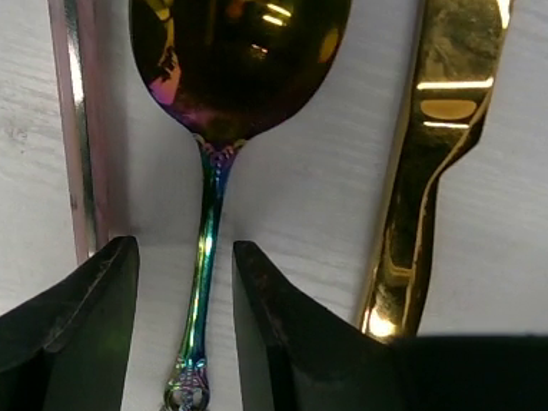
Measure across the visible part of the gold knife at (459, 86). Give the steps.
Real size ≈ 1.8 cm
Opposite edges: (413, 77), (491, 93)
Size in pixels = √((491 - 413)² + (93 - 77)²) = 80 px
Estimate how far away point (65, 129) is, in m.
0.136
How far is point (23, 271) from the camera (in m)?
0.161
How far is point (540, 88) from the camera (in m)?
0.126
